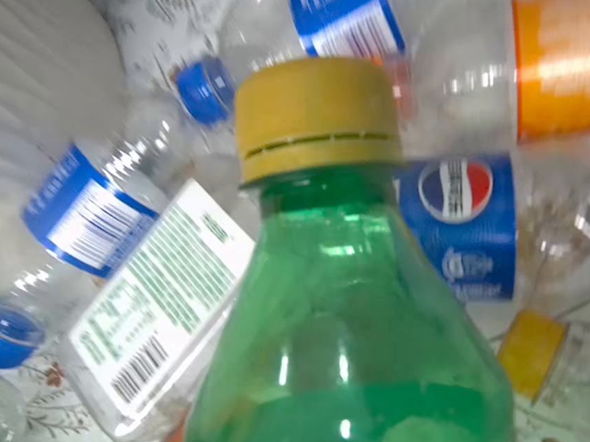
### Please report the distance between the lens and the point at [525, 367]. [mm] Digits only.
150

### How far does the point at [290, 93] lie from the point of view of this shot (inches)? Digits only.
3.2

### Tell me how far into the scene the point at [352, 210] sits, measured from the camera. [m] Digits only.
0.081

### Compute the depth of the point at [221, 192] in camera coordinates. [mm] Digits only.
223

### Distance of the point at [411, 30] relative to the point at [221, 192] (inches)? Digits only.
4.3

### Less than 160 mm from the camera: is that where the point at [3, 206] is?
No.

